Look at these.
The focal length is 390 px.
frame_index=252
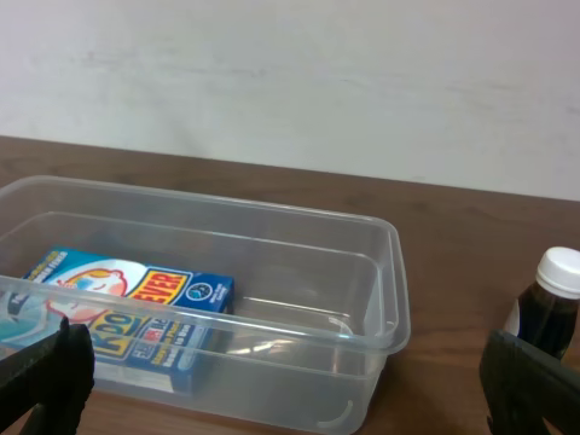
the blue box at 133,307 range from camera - 209 millimeters
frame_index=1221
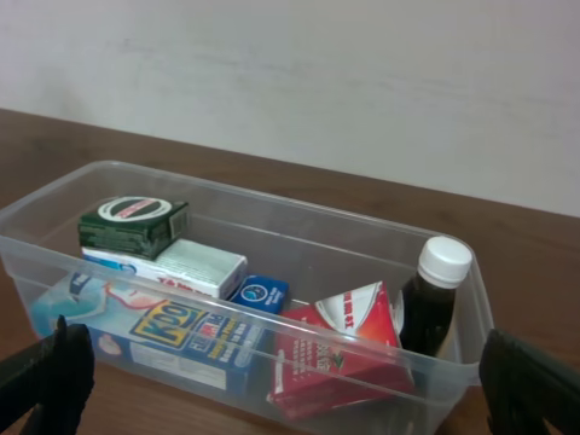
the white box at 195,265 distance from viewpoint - 296 millimeters
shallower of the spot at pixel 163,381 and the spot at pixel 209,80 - The spot at pixel 163,381
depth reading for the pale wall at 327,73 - 552 millimeters
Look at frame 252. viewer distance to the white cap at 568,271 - 239 millimeters
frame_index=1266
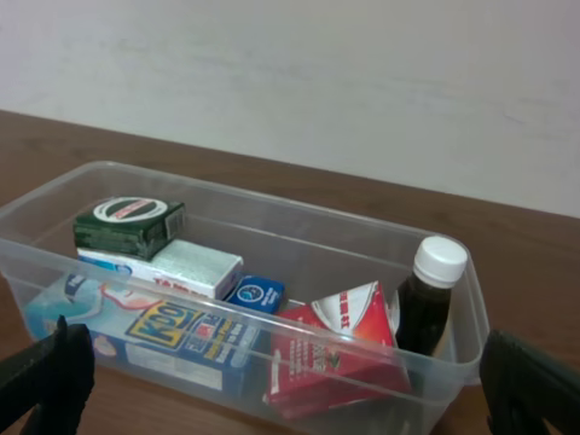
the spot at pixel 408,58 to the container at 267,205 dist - 341 millimeters
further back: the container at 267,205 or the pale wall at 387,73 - The pale wall
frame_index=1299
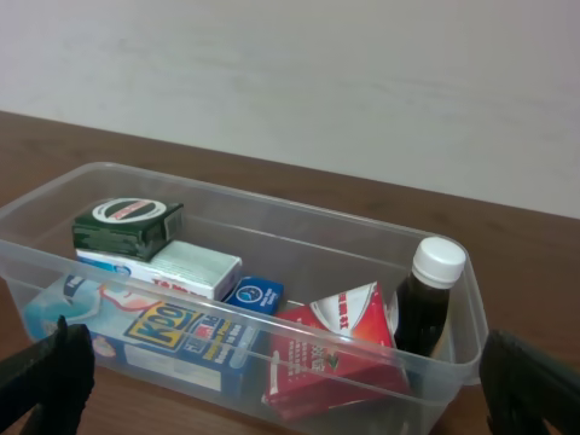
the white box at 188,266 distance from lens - 295 millimeters
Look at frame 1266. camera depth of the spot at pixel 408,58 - 523 millimeters
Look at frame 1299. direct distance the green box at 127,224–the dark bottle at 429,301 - 221 millimeters
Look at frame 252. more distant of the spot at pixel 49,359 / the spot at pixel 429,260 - The spot at pixel 429,260
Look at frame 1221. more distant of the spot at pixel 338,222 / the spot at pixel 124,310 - The spot at pixel 338,222
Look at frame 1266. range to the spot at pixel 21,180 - 493 millimeters
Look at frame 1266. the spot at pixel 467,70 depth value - 517 millimeters
